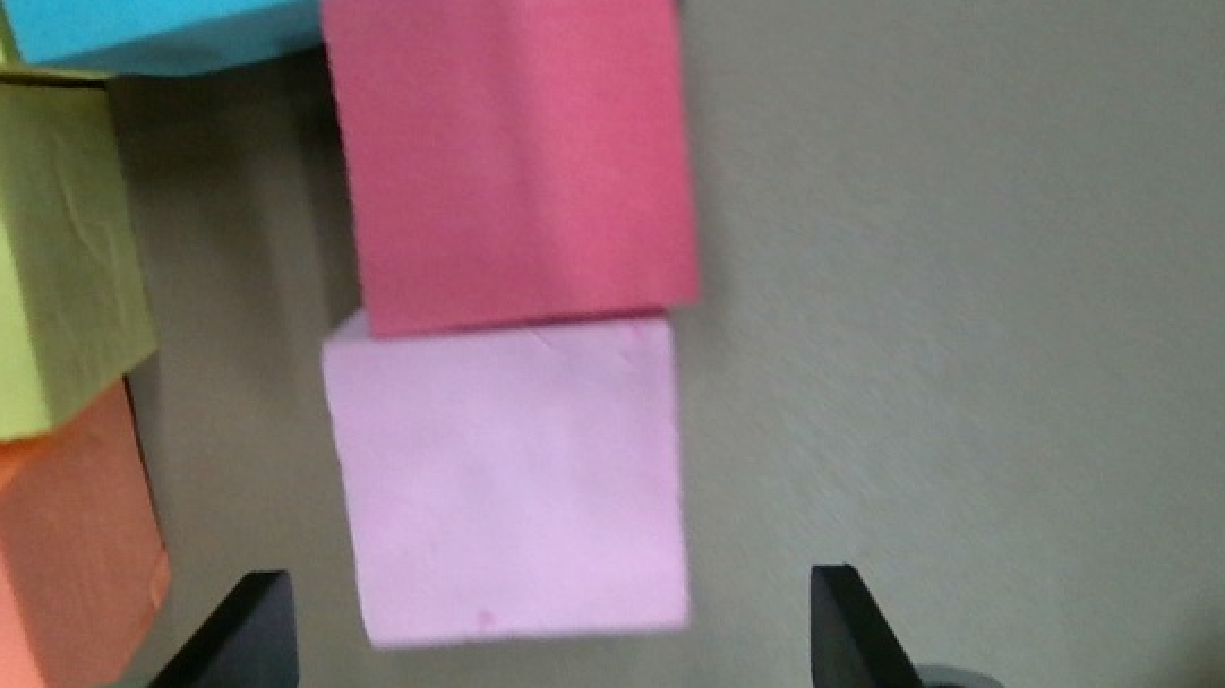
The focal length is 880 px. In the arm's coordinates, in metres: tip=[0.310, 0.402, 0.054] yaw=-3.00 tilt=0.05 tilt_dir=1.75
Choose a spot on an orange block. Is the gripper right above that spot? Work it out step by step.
Orange block: at (21, 582)
Where the gripper would land: (554, 571)
Error right in the image ≈ -0.101 m
Error up in the image ≈ -0.001 m
Image right, in the arm's axes = (cos(yaw), sin(yaw)) = (cos(-3.00), sin(-3.00)) = (-0.990, -0.141)
Image up, in the arm's axes = (-sin(yaw), cos(yaw)) = (0.141, -0.990)
Move = error right × image right + error up × image up = -0.101 × (-0.990, -0.141) + (-0.001) × (0.141, -0.990) = (0.100, 0.015) m
Target = tip + move = (0.310, 0.402) + (0.100, 0.015) = (0.410, 0.417) m
Length of the move = √(0.100² + 0.015²) = 0.101 m
Lined up (within 0.02 m)? 0.101 ≥ 0.02, so no
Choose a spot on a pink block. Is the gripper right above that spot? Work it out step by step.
Pink block: at (503, 471)
Where the gripper would land: (554, 571)
Error right in the image ≈ -0.009 m
Error up in the image ≈ 0.021 m
Image right, in the arm's axes = (cos(yaw), sin(yaw)) = (cos(-3.00), sin(-3.00)) = (-0.990, -0.141)
Image up, in the arm's axes = (-sin(yaw), cos(yaw)) = (0.141, -0.990)
Move = error right × image right + error up × image up = -0.009 × (-0.990, -0.141) + 0.021 × (0.141, -0.990) = (0.012, -0.020) m
Target = tip + move = (0.310, 0.402) + (0.012, -0.020) = (0.322, 0.382) m
Length of the move = √(0.012² + (-0.020)²) = 0.023 m
Lined up (within 0.02 m)? 0.023 ≥ 0.02, so no
